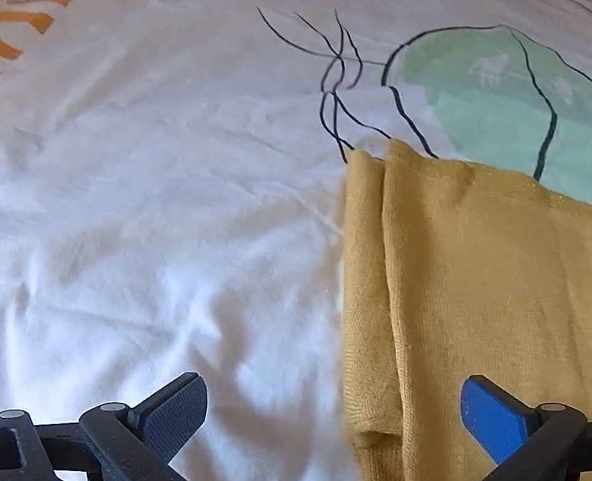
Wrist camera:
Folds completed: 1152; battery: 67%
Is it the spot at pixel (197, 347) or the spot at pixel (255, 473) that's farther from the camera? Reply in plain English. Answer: It would be the spot at pixel (197, 347).
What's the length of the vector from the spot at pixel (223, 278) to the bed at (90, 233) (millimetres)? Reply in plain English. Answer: ~63 millimetres
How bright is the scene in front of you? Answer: Moderately lit, with soft shadows
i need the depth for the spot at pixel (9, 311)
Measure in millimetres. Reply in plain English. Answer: I'd say 159 millimetres.
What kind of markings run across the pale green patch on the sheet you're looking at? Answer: Thin dark curved lines
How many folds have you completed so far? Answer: 1152 folds
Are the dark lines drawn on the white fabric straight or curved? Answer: Curved
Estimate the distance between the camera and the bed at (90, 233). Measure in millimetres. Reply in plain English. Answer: The bed at (90, 233) sits about 186 millimetres away.
